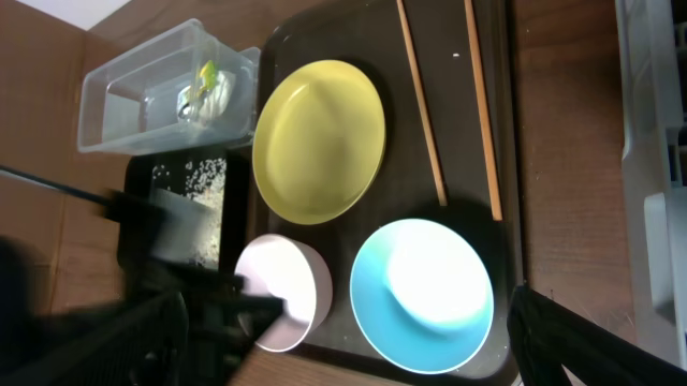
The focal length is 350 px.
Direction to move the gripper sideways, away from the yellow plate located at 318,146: right.
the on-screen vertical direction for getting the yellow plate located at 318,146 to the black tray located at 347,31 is up
